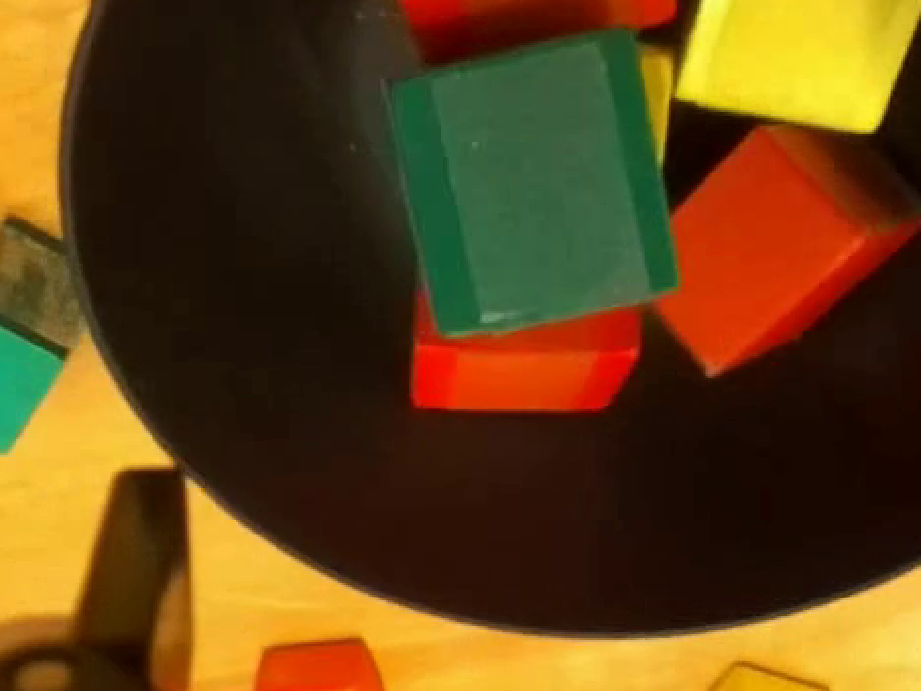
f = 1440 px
If you swept your eyes down from the top edge of the picture, which of the green cube at (8, 337) or the yellow cube at (811, 2) would you come to first?
Options: the green cube | the yellow cube
-> the yellow cube
If the green cube at (8, 337) were pushed sideways until it fit snugly against the yellow cube at (811, 2), which way would it travel in the photo, right or left?
Options: left | right
-> right
Asked to hand over the right-hand one of the two as seen in the picture, which would you give, the yellow cube at (811, 2) or the green block at (524, 126)?
Options: the green block | the yellow cube
-> the yellow cube
To drag a selection box from the center of the green block at (524, 126) to the center of the yellow cube at (811, 2) in top-origin pixel coordinates, would the y displacement be negative or positive?
Options: positive | negative
-> negative
If the green cube at (8, 337) is struck on the side facing away from the green block at (524, 126), which way does it get knocked from the camera's view, right or left?
Options: right | left
-> right
